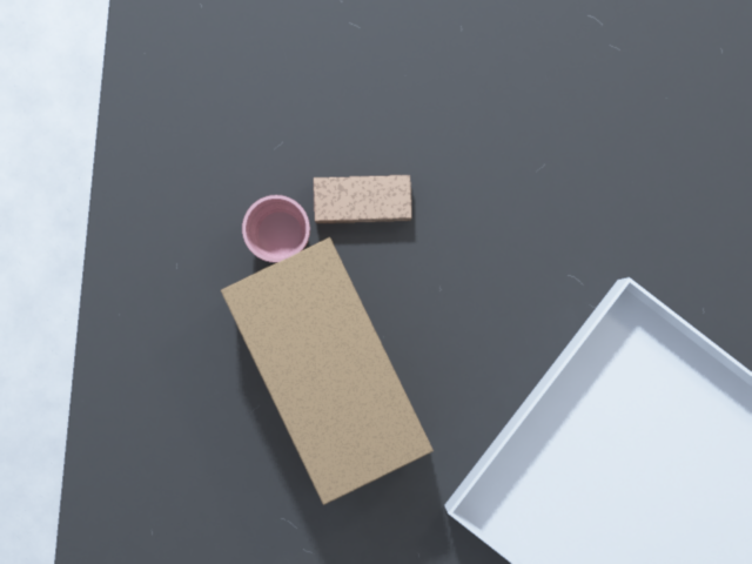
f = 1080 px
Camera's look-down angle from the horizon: 87 deg
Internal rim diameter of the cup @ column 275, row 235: 5 centimeters
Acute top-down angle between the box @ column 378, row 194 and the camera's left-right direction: 2 deg
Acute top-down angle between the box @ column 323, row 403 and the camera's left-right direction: 64 deg
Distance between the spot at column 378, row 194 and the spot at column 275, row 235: 10 centimeters
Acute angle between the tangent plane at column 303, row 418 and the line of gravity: 90 deg
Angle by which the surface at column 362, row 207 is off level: 0 deg
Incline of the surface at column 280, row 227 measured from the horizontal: 0 deg
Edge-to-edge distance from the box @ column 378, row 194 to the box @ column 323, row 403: 2 centimeters
